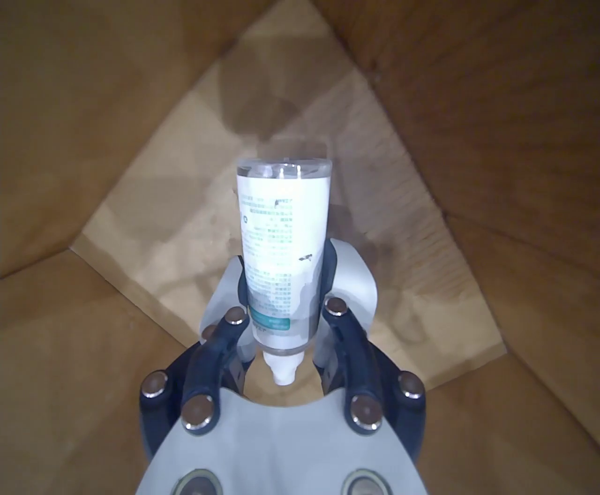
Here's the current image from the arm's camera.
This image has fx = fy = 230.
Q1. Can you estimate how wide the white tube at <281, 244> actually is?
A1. ~3.4 centimeters

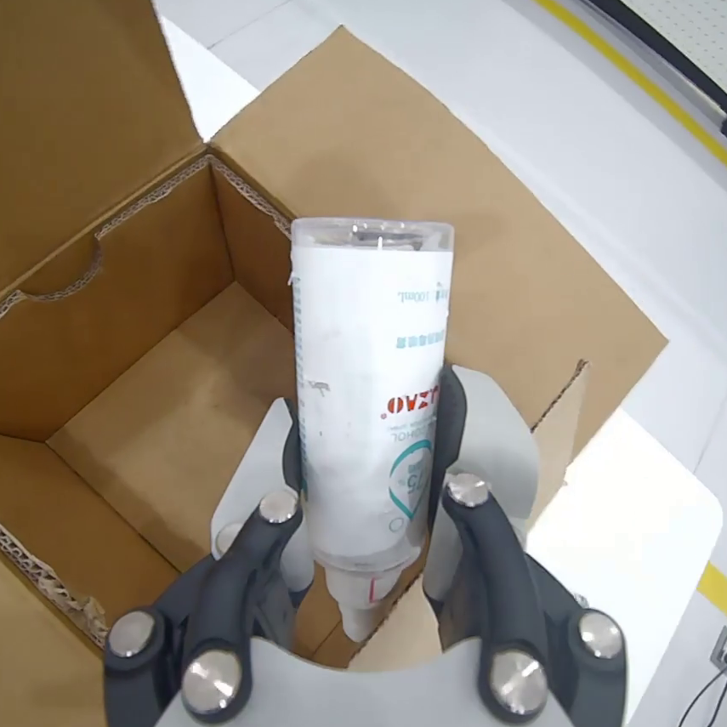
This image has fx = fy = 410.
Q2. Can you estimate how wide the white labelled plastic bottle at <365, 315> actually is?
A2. ~3.6 centimeters

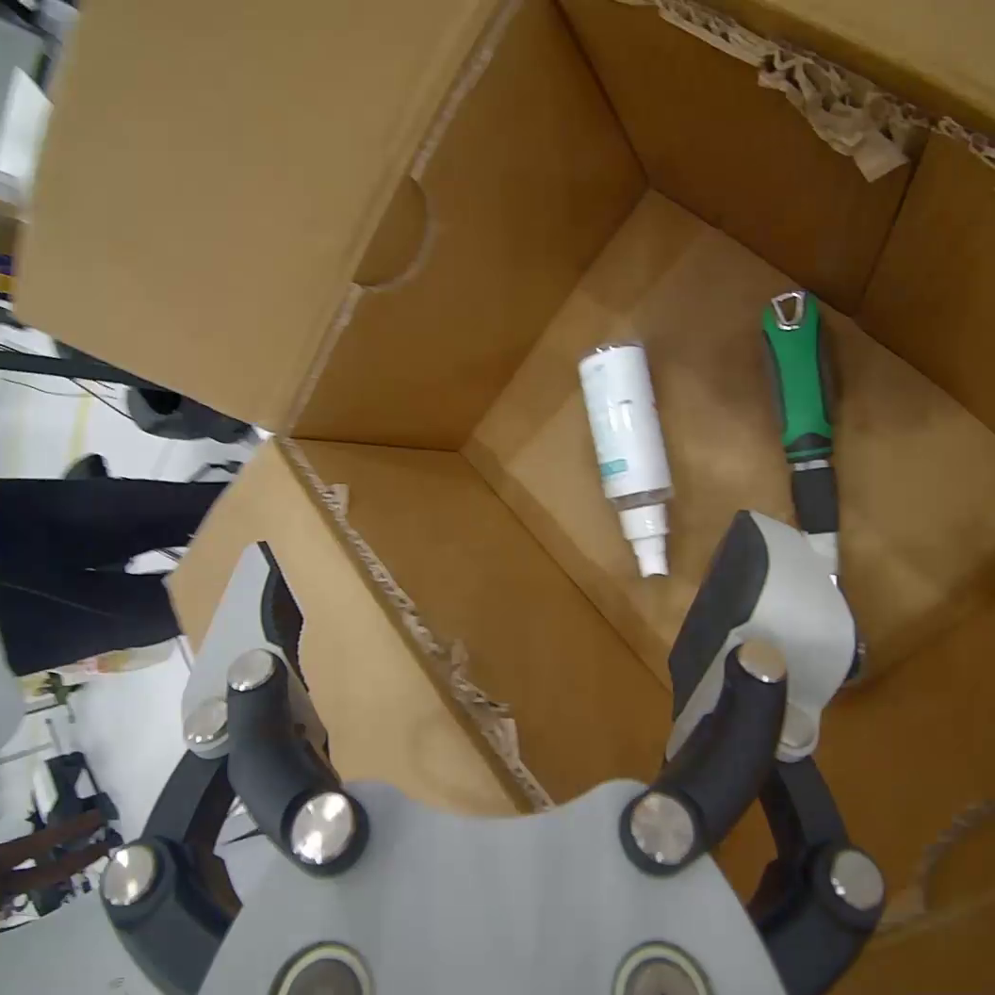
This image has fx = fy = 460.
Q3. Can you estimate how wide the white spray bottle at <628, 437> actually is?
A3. ~3.9 centimeters

